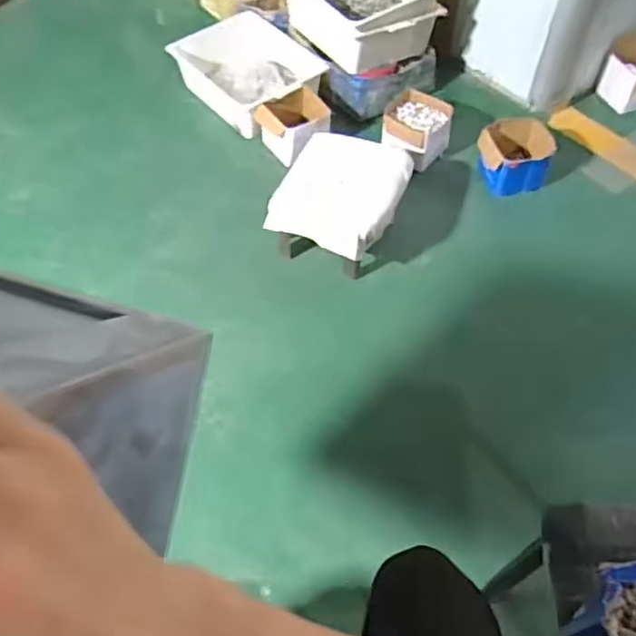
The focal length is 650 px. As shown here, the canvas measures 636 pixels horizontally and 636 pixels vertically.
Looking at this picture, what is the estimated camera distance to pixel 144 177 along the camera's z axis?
5.367ft

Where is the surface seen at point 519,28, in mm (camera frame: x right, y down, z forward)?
(510, -733, 1647)

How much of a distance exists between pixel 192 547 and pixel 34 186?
3.362 ft

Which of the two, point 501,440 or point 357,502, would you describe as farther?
point 501,440

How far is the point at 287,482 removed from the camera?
3.838ft

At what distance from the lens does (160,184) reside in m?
1.612

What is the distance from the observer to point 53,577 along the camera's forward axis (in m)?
0.133

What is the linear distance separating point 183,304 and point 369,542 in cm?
63.2

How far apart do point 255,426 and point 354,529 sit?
26.8cm

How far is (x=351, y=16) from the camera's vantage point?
1597mm

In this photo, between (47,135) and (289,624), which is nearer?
(289,624)

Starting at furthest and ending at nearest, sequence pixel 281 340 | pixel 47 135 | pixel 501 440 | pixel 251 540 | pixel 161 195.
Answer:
1. pixel 47 135
2. pixel 161 195
3. pixel 281 340
4. pixel 501 440
5. pixel 251 540

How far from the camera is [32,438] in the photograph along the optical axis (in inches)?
5.78

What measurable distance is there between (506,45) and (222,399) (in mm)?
1180

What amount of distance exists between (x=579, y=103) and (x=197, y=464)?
1399 millimetres

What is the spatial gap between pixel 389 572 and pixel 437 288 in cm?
83.1

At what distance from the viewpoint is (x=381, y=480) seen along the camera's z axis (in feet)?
3.838

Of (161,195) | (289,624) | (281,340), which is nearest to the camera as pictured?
(289,624)

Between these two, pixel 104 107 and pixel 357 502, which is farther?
pixel 104 107

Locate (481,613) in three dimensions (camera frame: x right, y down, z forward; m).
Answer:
(0.156, 0.283, 0.618)

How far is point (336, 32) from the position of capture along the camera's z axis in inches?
64.70

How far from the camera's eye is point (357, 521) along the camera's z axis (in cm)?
112.5

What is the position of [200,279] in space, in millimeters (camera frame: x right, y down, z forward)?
(-258, -83, 1419)
